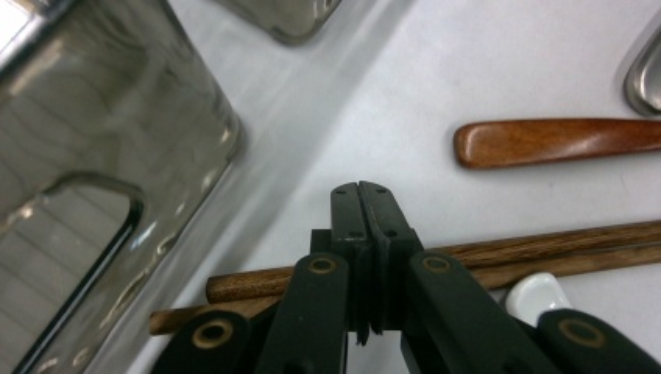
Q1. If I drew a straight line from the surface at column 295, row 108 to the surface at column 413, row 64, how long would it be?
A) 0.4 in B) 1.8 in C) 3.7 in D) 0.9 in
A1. B

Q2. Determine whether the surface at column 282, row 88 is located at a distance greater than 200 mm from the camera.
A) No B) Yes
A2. A

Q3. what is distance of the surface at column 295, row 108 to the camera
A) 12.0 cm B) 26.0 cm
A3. A

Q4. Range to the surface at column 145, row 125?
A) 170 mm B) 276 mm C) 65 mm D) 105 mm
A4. C

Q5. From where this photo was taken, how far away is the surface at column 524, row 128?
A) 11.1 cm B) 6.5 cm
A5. A

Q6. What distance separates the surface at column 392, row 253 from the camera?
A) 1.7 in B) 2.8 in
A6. B

